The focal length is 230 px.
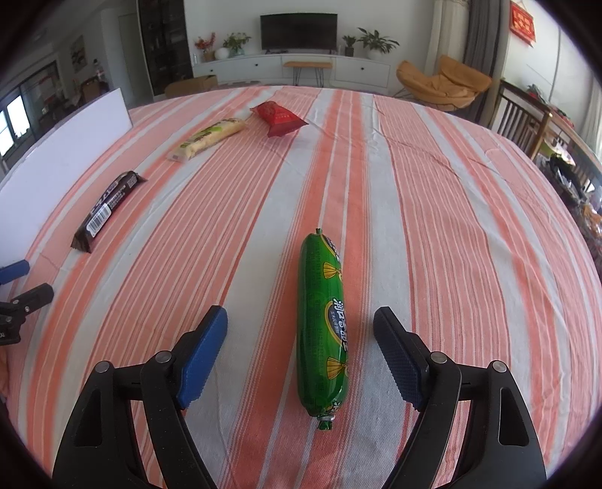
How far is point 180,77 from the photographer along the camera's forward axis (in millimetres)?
2155

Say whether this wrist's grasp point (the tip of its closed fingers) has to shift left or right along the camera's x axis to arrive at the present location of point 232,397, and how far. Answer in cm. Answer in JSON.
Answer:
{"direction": "left", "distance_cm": 3.2}

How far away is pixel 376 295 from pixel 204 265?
10.6 cm

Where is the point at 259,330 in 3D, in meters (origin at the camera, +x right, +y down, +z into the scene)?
(-0.020, 0.042, 0.113)

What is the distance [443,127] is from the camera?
0.961ft

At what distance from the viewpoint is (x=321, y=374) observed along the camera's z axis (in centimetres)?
8.1

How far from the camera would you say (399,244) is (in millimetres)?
146

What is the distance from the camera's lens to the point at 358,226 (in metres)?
0.155

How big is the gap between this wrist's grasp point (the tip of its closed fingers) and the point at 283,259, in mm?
33

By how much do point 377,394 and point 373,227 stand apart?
0.107 m

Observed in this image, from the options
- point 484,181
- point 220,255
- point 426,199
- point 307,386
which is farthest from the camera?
point 484,181

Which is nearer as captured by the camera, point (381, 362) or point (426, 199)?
point (381, 362)

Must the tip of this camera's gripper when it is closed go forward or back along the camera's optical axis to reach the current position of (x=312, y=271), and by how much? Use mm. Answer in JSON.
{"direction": "back", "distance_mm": 18}

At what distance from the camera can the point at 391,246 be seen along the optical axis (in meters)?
0.144

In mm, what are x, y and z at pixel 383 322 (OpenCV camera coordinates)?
(39, 33, 97)

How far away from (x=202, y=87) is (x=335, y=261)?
2.811 m

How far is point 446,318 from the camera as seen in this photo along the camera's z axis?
0.112 meters

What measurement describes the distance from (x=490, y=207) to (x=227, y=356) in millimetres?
258

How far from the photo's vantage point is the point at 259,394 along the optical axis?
9.3 centimetres

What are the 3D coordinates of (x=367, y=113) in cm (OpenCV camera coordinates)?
(10.5, -20.7, 29.8)

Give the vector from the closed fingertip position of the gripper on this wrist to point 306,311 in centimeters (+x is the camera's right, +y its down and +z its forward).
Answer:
(0.3, -0.9, -2.9)

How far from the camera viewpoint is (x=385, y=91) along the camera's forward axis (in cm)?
196.7

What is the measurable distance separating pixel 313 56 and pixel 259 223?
8.536 feet

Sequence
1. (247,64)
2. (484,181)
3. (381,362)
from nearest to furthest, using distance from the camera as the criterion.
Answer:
(381,362)
(484,181)
(247,64)

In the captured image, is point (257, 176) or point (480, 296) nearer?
point (480, 296)

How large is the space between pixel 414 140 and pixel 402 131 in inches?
1.04

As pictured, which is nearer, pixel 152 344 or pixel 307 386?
pixel 307 386
